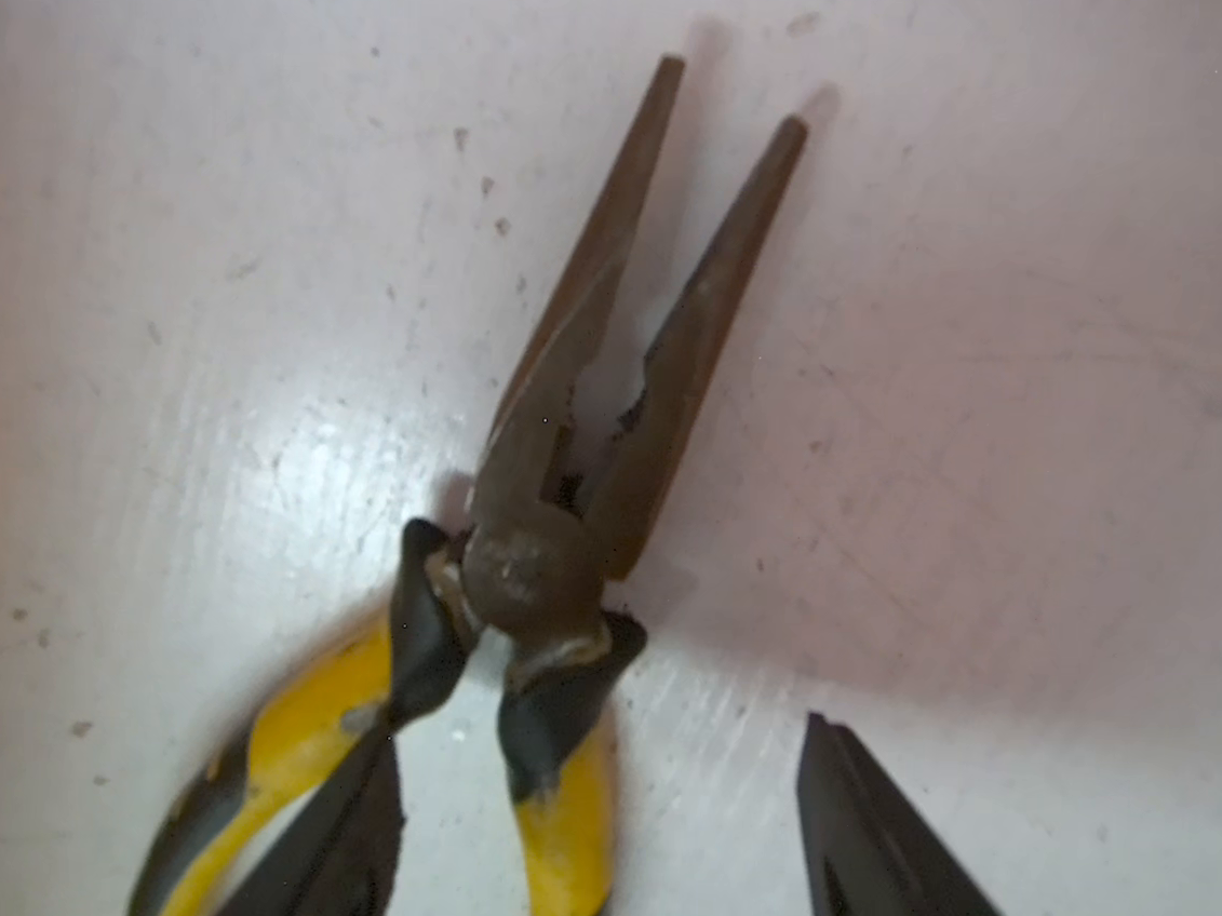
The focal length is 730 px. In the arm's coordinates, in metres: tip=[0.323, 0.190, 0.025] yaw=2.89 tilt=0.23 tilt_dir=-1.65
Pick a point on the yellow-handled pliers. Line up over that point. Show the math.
Yellow-handled pliers: at (555, 537)
Going straight down, the gripper lands at: (627, 693)
Offset right in the image ≈ -0.009 m
Offset up in the image ≈ 0.030 m
Image right, in the arm's axes = (cos(yaw), sin(yaw)) = (cos(2.89), sin(2.89)) = (-0.969, 0.249)
Image up, in the arm's axes = (-sin(yaw), cos(yaw)) = (-0.249, -0.969)
Move = offset right × image right + offset up × image up = -0.009 × (-0.969, 0.249) + 0.030 × (-0.249, -0.969) = (0.001, -0.031) m
Goal = tip + move = (0.323, 0.190) + (0.001, -0.031) = (0.324, 0.159) m
Distance to move = √(0.001² + (-0.031)²) = 0.031 m
Already lined up (within 0.02 m)? 0.031 ≥ 0.02, so no
